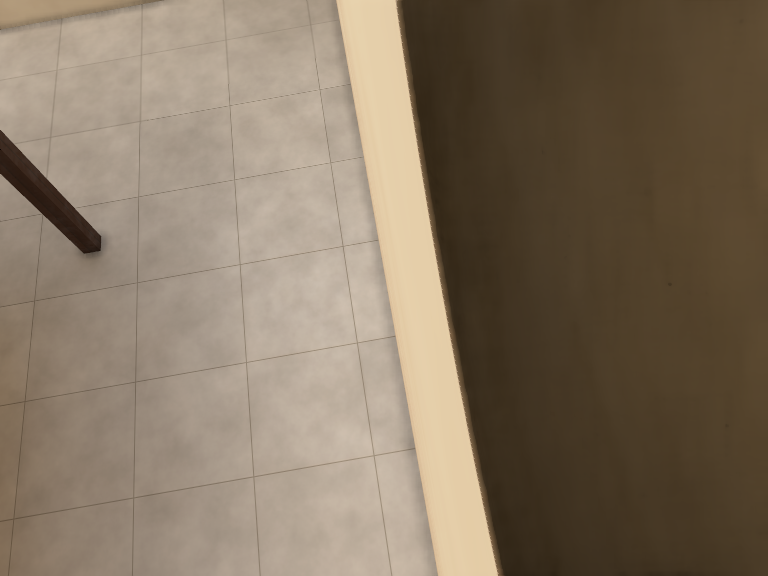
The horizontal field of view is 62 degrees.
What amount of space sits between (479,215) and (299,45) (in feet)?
7.492

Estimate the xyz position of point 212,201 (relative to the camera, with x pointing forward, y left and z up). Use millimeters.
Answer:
(2259, 606, 306)

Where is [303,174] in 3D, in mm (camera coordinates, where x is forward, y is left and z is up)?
(2278, 287, 404)

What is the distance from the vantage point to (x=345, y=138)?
2.332m

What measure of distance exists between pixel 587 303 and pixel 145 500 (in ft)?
6.031

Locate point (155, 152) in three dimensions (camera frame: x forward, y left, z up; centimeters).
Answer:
(237.5, 84.9, 50.4)

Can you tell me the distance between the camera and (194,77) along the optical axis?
2.524 metres

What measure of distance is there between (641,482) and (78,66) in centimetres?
288.5

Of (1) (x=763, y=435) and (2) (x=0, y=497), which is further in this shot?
(2) (x=0, y=497)

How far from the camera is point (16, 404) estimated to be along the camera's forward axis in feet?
6.513

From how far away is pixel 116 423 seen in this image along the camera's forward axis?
76.09 inches

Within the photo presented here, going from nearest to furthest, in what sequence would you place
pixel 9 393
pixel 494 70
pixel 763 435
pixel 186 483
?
pixel 763 435 < pixel 494 70 < pixel 186 483 < pixel 9 393

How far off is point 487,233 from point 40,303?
6.764 feet

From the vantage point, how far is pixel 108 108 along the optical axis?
8.166 ft

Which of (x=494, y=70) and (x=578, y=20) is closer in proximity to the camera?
(x=578, y=20)

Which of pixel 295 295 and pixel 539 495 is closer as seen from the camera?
pixel 539 495

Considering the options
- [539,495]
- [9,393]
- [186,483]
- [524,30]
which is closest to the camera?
[524,30]

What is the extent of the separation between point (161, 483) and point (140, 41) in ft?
5.920

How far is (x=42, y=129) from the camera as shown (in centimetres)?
246.9

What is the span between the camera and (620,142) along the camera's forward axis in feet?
0.670

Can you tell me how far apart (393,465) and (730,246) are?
1741mm

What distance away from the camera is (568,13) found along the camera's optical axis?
0.230m

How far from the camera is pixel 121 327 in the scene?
207.2cm
